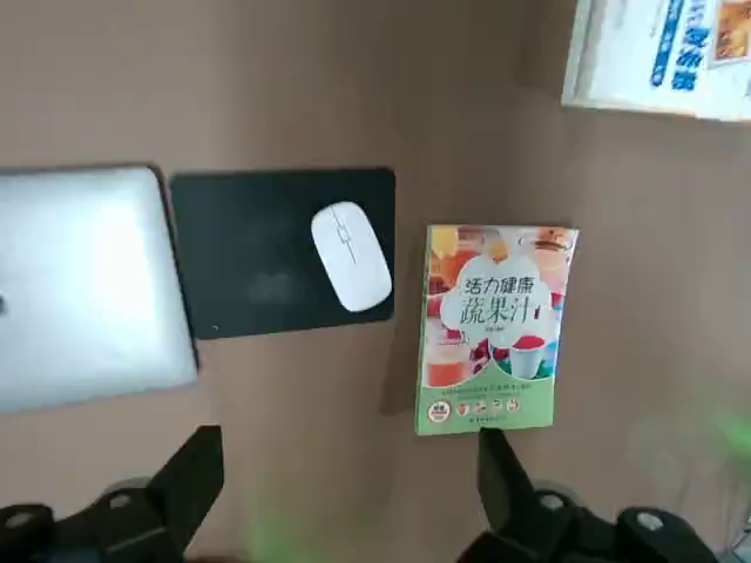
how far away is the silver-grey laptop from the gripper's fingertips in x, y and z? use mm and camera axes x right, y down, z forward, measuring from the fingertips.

(-249, -16, 256)

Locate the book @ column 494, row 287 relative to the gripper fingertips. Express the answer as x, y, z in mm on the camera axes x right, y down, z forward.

(138, -51, 350)

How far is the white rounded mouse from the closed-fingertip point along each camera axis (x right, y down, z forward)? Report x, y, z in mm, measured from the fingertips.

(-20, -90, 280)

